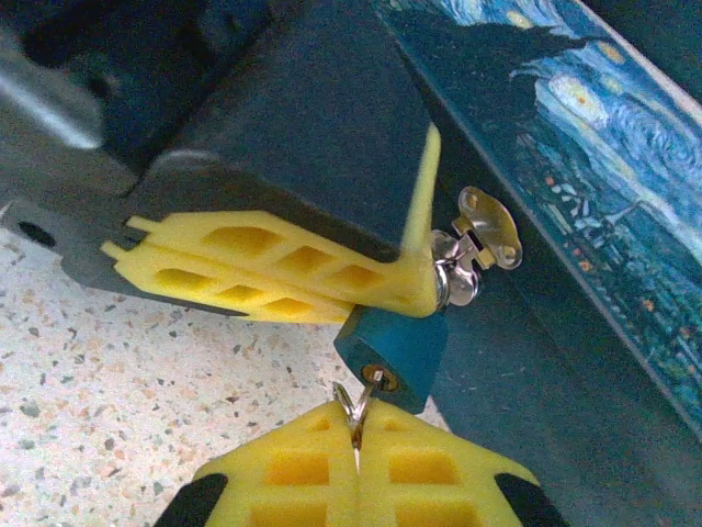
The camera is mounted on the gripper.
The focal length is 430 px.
the padlock seen at x=394, y=345 depth estimate (inches): 3
deeper object, point x=511, y=333 vs point x=616, y=113: point x=616, y=113
point x=341, y=452 camera distance (inches): 3
point x=263, y=408 z distance from camera (inches): 5
farthest of point x=93, y=154 and point x=547, y=85: point x=547, y=85
point x=354, y=460 distance from lens (inches): 3
